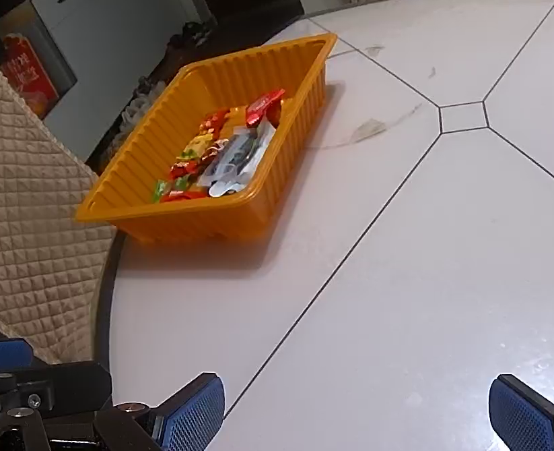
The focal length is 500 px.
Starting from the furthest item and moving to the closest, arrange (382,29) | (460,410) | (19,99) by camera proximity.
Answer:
(19,99) > (382,29) > (460,410)

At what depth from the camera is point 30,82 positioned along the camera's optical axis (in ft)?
7.110

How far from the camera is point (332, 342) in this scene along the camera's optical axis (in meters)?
0.339

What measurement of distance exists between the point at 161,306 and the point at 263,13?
9.858 feet

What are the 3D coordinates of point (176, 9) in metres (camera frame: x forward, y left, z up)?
(3.063, 0.701, 1.409)

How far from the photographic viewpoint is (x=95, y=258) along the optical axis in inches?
42.55

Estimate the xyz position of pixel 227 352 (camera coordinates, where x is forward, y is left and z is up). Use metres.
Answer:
(0.371, 0.038, -0.094)

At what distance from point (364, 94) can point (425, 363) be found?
1.112 ft

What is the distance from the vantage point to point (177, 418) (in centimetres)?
10.1

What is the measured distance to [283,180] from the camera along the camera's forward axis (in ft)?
1.530

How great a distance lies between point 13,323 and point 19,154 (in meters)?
0.343

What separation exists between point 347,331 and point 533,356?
128 millimetres

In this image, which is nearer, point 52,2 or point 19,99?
point 19,99

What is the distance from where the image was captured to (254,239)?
0.445 m

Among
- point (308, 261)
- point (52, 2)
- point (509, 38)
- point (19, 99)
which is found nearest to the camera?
point (308, 261)

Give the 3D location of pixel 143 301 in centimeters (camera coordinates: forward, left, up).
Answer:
(44.8, 12.4, -6.7)

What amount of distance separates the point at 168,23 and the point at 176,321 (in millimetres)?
2989

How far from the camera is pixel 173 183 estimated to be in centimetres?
53.1

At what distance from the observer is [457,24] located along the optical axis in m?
0.594

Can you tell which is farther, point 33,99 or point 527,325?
point 33,99

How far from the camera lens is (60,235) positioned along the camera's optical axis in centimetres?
102.6

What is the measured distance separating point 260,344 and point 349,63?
397 mm

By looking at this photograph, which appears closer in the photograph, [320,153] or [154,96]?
[320,153]
